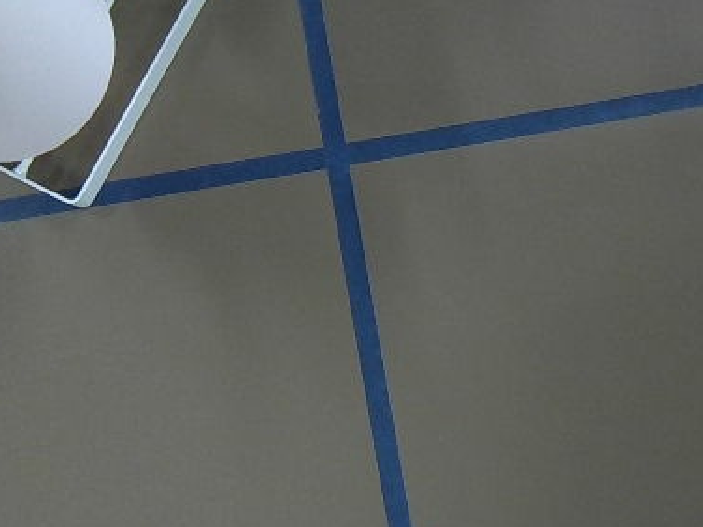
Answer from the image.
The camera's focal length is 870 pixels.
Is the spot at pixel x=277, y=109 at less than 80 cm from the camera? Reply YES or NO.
YES.
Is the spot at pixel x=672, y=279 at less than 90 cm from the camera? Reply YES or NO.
YES.
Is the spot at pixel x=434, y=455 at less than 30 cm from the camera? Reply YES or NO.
NO.
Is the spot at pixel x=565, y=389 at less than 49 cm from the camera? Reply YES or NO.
YES.
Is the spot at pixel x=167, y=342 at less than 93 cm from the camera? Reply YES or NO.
YES.
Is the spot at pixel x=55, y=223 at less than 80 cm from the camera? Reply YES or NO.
YES.
